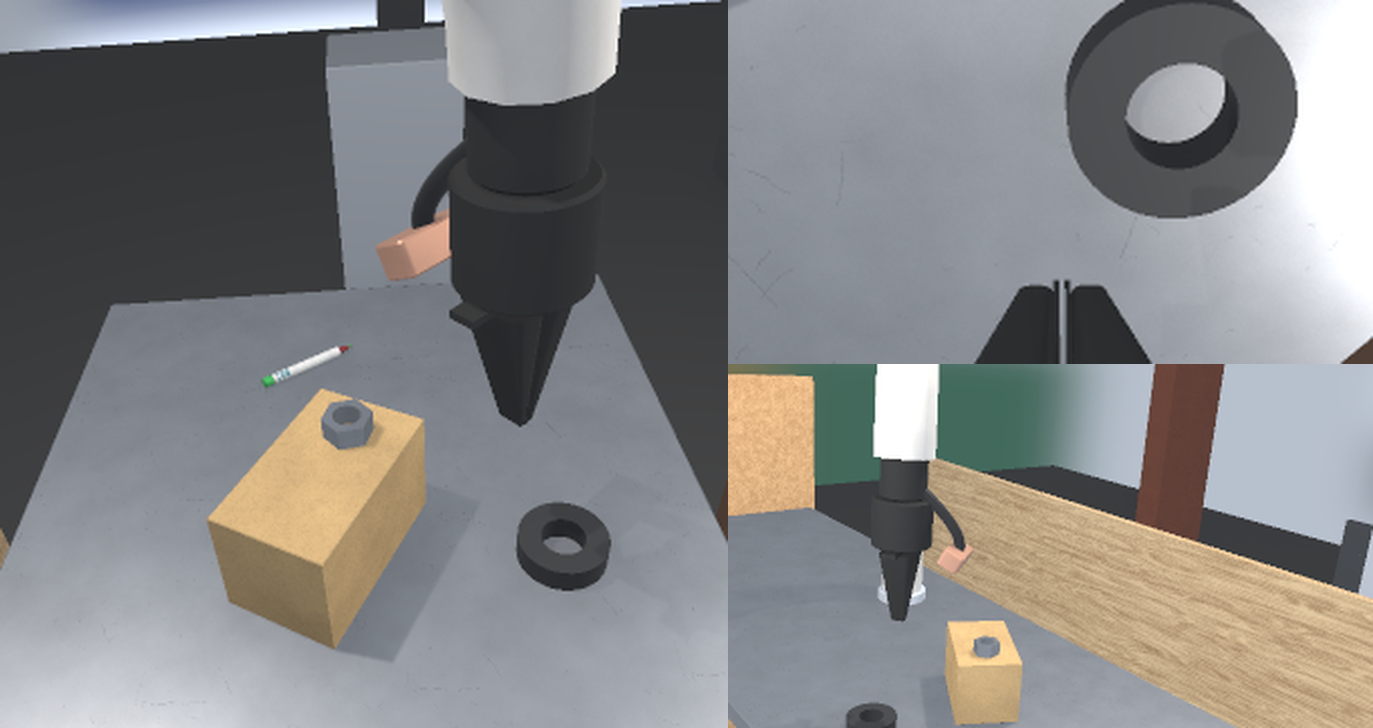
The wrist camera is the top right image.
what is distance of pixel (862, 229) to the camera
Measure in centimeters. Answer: Approximately 26.0 cm.
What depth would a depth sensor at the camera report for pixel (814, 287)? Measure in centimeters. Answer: Pixel (814, 287) sits about 27.0 cm away.
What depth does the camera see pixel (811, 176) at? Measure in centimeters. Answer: Approximately 25.1 cm.
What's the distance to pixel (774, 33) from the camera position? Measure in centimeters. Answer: 23.0 cm or so.
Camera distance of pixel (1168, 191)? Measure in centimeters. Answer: 23.4 cm or so.
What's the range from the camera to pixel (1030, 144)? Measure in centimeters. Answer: It's roughly 24.7 cm from the lens.
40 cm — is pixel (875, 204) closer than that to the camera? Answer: Yes
